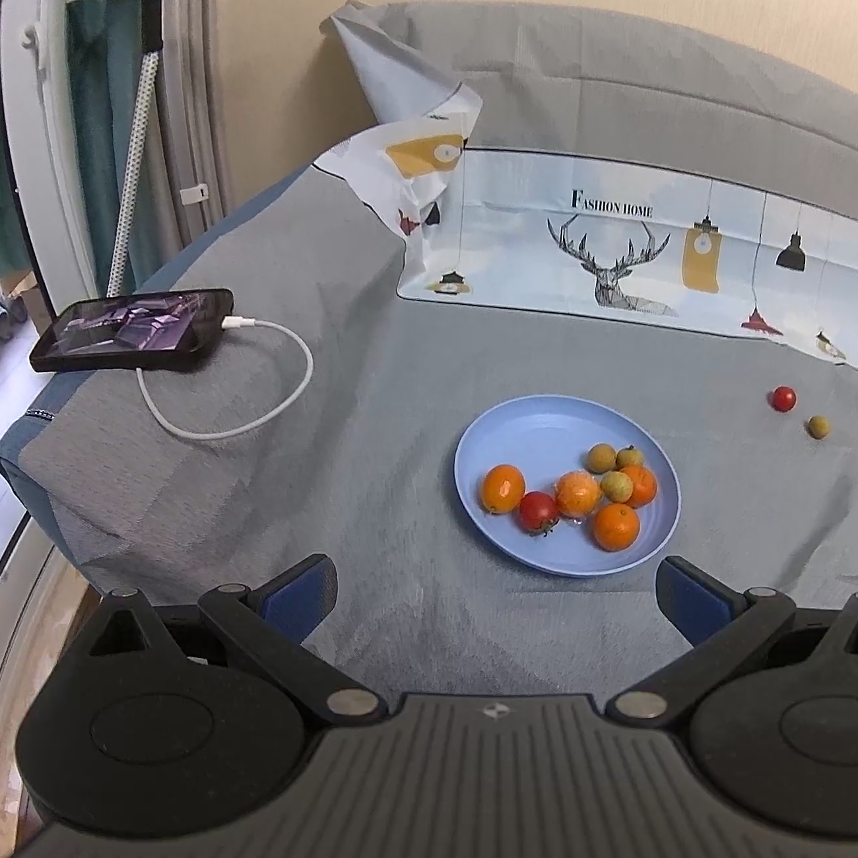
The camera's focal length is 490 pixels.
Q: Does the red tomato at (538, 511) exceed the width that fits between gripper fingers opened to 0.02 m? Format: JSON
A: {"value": true}
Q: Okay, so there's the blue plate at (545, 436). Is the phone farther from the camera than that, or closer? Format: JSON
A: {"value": "closer"}
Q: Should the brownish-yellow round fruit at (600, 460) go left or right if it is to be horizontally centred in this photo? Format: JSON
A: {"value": "left"}
